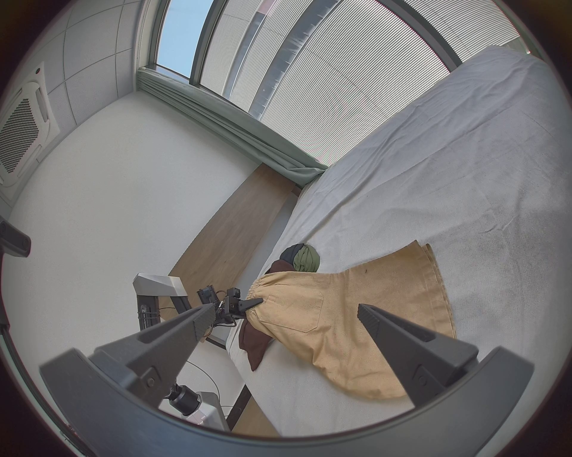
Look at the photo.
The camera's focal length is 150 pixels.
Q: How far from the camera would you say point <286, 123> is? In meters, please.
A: About 1.131 meters from the camera.
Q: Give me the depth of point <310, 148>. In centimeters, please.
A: It's roughly 122.0 centimeters from the lens.
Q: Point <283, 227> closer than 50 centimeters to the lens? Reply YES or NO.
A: NO
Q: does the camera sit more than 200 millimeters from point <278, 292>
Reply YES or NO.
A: YES
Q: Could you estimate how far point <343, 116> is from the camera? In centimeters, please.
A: 93.3 centimeters or so.
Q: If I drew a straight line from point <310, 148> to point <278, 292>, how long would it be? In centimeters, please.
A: Straight line: 122.4 centimeters.
